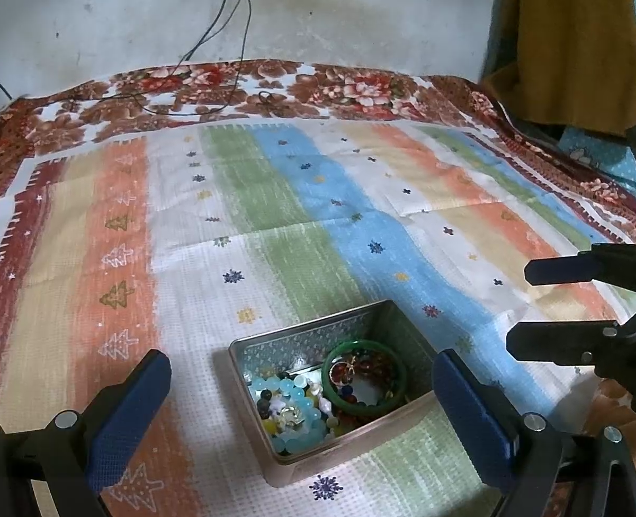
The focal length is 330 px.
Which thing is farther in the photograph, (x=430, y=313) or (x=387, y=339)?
(x=430, y=313)

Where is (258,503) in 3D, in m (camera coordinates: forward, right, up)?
(0.178, -0.039, -0.171)

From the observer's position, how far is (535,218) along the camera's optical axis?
58.8cm

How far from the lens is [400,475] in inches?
8.15

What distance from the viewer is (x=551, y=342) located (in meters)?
0.107

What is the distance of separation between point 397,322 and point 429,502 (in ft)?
0.514

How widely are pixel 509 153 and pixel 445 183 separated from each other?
549 mm

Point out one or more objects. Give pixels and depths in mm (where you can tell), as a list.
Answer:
- rectangular metal tin [249, 374]
- striped cloth [242, 210]: 446 mm
- light-blue bead bracelet [284, 384]
- green bangle [331, 392]
- floral bedspread [200, 89]: 834 mm

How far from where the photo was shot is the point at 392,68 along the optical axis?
1.155 m

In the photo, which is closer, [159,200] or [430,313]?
[430,313]

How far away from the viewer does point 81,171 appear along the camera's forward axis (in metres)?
0.478

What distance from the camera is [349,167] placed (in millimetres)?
594

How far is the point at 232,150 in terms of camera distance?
1.934 feet

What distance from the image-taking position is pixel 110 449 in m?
0.061

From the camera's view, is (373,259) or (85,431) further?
(373,259)

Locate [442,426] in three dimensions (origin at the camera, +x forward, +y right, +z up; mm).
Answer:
(243, 111, -146)

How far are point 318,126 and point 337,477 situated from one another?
73.5 cm

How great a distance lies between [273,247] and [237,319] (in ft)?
0.388
